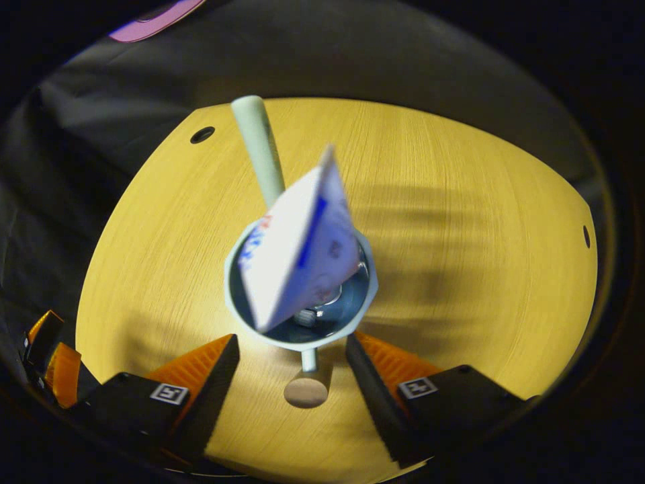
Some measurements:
**Give me the depth of the spot at (444, 129).**
11.5 in.

**What's the depth to the spot at (399, 382)?**
3.0 in.

**Give me the depth of the spot at (177, 368).**
2.9 in.

**How far does the camera sit from the spot at (424, 325)?**
7.4 in.

**Can you tell how far the spot at (404, 334) is from the camera?**
7.3 in.

**what is distance of the spot at (204, 226) to the camera**
9.8 in.

**What is the direct line distance between the spot at (399, 382) and the spot at (424, 325)?**
5.2 in.

**Find the distance between the spot at (444, 129) and the spot at (393, 181).**
8.0 in.

